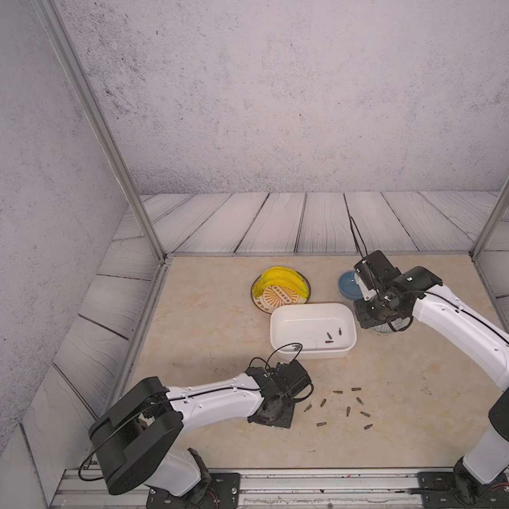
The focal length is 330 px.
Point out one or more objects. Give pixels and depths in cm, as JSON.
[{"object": "yellow banana bunch", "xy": [276, 275], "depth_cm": 109.3}]
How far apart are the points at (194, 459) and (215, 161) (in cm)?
78.4
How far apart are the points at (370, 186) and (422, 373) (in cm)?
58.5
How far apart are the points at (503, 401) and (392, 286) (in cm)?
23.3
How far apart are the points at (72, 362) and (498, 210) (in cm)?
130.5
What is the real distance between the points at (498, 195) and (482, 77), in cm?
38.9
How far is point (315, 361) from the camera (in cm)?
95.7
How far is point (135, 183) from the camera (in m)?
1.041
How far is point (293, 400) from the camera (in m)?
0.785
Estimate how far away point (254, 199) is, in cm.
109.8
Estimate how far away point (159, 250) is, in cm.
123.1
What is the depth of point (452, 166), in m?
1.012
